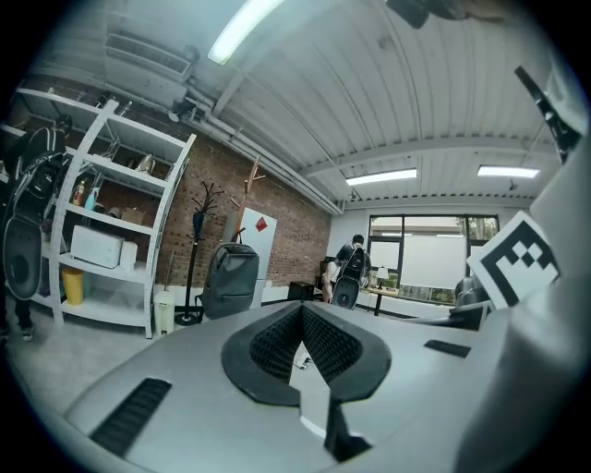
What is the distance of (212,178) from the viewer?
1.795 meters

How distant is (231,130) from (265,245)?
1.639 meters

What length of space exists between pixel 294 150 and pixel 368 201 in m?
2.504

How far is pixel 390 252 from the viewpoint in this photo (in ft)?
10.806

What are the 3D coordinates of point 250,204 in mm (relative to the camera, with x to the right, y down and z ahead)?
(-794, -526, 2294)

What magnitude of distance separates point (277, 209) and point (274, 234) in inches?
19.84

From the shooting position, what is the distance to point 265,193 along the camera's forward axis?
8.223 ft

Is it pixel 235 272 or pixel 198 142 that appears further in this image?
pixel 198 142

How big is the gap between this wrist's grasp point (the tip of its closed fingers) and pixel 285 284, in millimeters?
3070

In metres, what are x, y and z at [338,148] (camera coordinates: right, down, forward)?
(0.698, -1.470, 2.077)

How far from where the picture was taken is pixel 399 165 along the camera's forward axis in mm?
2020

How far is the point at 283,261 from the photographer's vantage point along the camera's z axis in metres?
2.926

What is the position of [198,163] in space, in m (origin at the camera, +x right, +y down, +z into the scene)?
(-1.403, -1.013, 1.605)

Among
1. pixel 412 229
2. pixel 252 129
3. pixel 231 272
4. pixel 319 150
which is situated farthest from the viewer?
pixel 412 229

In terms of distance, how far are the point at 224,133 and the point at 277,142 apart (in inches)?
36.29

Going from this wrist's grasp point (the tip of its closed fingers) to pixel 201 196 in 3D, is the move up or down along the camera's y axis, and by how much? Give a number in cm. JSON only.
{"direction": "up", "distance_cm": 60.2}

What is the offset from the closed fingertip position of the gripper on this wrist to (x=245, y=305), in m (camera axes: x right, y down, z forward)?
(-0.321, 0.371, 0.652)

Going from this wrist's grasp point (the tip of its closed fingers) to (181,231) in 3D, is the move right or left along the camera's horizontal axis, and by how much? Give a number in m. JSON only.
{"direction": "left", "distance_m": 1.532}

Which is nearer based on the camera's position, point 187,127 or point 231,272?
point 231,272

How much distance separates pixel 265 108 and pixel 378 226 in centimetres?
378.9

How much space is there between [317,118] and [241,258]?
2.023 m

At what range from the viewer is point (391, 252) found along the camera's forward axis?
3259 mm

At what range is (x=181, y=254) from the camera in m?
1.533

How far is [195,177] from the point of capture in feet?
5.275

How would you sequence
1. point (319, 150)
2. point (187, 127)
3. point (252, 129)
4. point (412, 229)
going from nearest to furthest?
point (187, 127) < point (252, 129) < point (319, 150) < point (412, 229)

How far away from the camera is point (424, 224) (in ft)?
9.407
